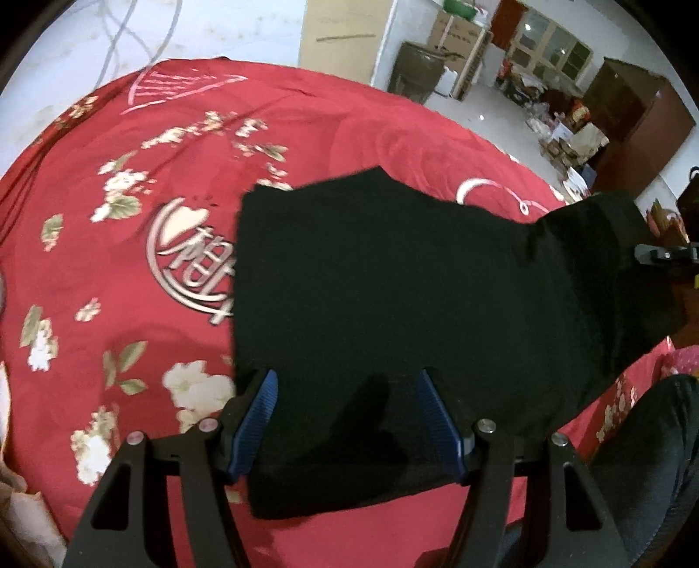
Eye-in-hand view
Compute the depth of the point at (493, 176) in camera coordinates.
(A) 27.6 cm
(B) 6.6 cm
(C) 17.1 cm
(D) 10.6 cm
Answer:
(A) 27.6 cm
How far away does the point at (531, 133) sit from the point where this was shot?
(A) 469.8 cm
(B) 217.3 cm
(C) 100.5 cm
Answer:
(B) 217.3 cm
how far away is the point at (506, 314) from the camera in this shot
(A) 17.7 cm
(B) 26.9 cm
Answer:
(A) 17.7 cm
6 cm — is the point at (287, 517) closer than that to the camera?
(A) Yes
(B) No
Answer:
(B) No
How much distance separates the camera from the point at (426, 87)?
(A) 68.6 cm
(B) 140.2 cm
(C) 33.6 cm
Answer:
(B) 140.2 cm
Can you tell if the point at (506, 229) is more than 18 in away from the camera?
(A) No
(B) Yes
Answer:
(A) No
